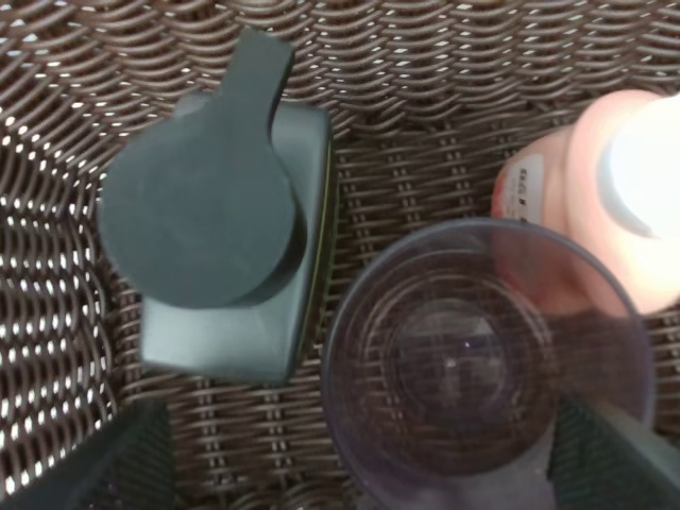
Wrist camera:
Taking depth into account, the translucent pinkish cup at [483, 362] and the surface at [361, 105] are 105 mm apart.
The translucent pinkish cup at [483, 362] sits 237 mm from the camera.
Out of the surface at [414, 63] and the dark green pump bottle at [218, 223], closest to the camera is the dark green pump bottle at [218, 223].
The range offset of the surface at [169, 39] beyond the surface at [268, 250] is 94 mm.
Relative to the camera, the surface at [359, 119] sits at a depth of 245 mm.
The surface at [414, 63] and the surface at [169, 39] are 81 mm apart.
The surface at [158, 198] lies at roughly 106 mm from the camera.
